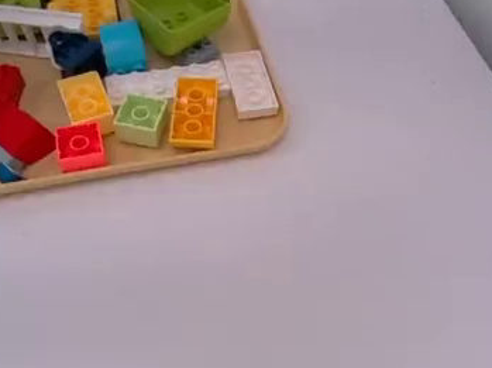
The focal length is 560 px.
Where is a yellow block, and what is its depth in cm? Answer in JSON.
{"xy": [83, 97], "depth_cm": 41.3}
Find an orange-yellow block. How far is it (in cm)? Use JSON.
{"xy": [193, 116], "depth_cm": 40.8}
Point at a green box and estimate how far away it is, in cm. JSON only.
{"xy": [178, 7], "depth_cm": 46.6}
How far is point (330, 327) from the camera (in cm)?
35.2
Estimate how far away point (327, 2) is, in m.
0.519
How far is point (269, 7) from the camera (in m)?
0.512
